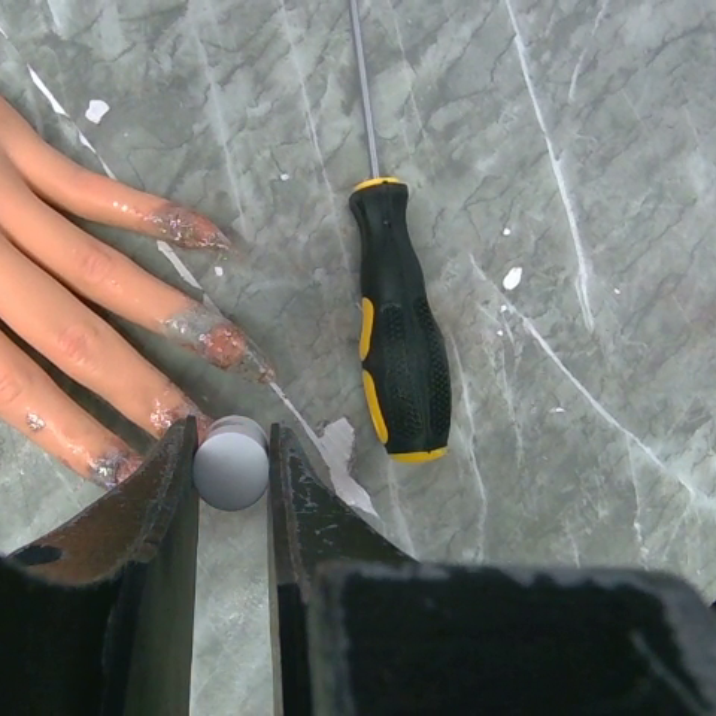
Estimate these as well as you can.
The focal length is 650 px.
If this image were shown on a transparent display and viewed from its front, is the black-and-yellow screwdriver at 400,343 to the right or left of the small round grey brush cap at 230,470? right
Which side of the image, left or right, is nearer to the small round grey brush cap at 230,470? left
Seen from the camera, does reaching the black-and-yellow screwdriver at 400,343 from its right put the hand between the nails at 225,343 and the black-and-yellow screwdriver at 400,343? no
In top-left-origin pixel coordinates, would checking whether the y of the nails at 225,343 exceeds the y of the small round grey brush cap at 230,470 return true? no
